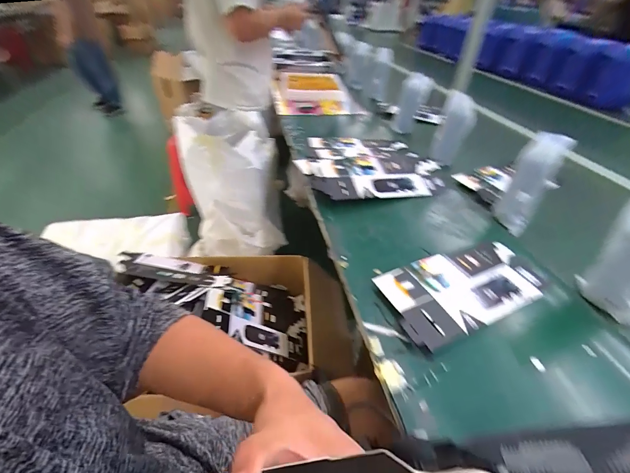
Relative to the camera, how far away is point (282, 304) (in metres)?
1.07

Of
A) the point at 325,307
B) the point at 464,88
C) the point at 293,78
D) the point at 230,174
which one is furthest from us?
the point at 293,78

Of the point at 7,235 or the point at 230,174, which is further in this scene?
the point at 230,174

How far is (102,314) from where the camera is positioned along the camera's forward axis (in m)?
0.27

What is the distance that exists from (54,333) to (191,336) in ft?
0.40

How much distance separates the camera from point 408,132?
1.32m

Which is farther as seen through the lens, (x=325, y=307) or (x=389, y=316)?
(x=325, y=307)

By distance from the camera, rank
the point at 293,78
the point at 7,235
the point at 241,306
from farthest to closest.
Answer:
the point at 293,78 > the point at 241,306 > the point at 7,235

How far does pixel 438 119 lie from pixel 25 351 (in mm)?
1406

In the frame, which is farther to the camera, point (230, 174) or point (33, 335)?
point (230, 174)

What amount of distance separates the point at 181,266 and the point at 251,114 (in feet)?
2.49

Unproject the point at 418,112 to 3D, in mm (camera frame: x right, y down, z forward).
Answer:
(420, -503, 1202)

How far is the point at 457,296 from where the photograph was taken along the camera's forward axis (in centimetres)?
49.5

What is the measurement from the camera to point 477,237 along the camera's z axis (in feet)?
2.56

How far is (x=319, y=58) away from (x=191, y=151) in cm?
118.8

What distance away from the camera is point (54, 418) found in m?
0.21

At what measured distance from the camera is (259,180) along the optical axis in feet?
4.01

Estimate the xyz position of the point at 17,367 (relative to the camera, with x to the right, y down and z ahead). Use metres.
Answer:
(-0.191, 0.084, 0.190)

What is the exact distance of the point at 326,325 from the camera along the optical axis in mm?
1164

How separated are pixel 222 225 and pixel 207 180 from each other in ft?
0.72

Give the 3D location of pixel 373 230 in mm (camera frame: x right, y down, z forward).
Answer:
(133, -13, 670)

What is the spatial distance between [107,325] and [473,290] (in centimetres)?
52.6

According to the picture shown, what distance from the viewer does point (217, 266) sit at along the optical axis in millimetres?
1020
